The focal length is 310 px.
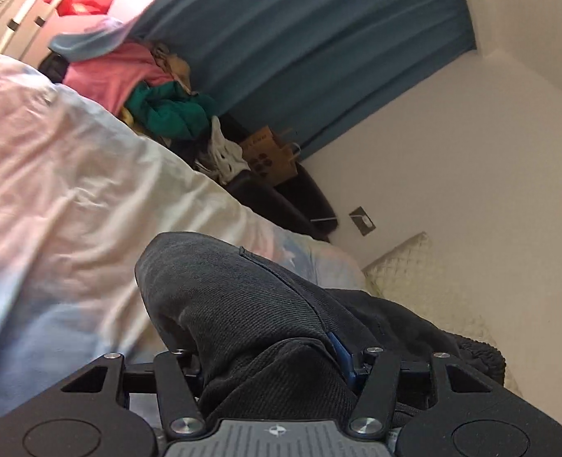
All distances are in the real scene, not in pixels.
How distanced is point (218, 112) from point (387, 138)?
98.8cm

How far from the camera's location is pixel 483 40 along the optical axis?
1.482 m

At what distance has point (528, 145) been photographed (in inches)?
48.05

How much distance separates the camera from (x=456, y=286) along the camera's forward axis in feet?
3.764

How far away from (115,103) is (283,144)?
0.930 meters

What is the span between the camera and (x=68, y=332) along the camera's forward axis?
239 millimetres

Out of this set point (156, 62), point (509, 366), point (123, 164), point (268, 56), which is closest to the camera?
point (123, 164)

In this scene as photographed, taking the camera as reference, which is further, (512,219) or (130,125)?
(512,219)

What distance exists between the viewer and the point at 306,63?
1529 mm

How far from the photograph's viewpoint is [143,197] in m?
0.478

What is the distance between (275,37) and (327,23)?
0.974 ft

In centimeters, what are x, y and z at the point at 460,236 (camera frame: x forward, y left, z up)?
(127.4, -84.1, -1.5)

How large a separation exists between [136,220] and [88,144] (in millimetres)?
155

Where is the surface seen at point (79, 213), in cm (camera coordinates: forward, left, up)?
(34.6, 26.7, 2.7)

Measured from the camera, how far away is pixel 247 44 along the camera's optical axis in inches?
52.52

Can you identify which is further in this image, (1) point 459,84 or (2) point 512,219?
(1) point 459,84

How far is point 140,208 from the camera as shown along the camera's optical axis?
1.506 feet

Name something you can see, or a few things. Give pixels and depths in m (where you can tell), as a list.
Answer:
- pastel bedsheet [49, 202]: 0.310 m
- dark grey corduroy garment [234, 297]
- quilted headboard [431, 280]: 1.199 m
- brown paper bag [271, 161]: 1.615 m
